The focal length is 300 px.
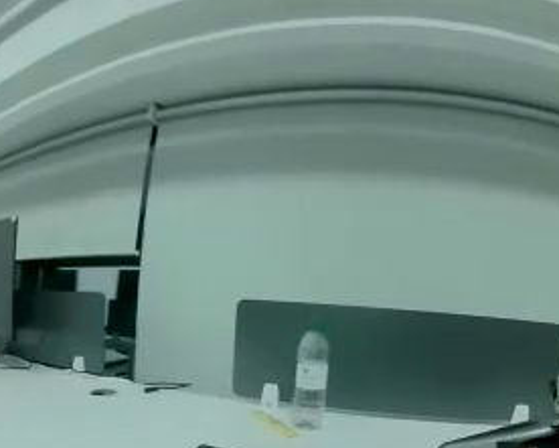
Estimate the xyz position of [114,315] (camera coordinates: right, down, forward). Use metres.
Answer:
(-0.669, 0.333, 1.105)

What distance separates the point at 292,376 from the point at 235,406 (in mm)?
151

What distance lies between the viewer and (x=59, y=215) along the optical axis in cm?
130.9

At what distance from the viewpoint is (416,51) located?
0.912m

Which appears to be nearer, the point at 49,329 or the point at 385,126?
the point at 49,329

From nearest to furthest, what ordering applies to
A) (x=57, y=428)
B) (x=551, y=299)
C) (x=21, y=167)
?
(x=57, y=428) < (x=551, y=299) < (x=21, y=167)

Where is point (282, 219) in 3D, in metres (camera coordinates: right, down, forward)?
(0.010, -0.014, 1.038)

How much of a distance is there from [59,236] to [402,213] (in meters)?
1.433

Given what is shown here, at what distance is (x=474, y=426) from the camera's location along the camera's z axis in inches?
19.81

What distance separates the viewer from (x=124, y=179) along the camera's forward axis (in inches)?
49.45

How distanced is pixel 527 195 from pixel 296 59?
34.08 inches

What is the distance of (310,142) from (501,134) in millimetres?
660

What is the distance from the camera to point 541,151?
921 mm

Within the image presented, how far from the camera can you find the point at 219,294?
1.012 m

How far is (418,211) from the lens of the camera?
95.0cm

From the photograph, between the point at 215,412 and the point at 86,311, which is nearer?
the point at 215,412

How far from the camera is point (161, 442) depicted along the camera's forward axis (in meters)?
0.393

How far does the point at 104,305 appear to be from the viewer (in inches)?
30.78

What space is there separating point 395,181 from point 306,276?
0.425 meters

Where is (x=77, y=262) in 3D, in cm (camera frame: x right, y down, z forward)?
(-89.9, 12.4, 123.7)

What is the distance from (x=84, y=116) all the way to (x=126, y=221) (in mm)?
577

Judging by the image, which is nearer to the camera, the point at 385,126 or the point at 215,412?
the point at 215,412

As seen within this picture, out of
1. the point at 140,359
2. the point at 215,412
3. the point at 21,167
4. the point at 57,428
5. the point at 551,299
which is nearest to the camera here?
the point at 57,428
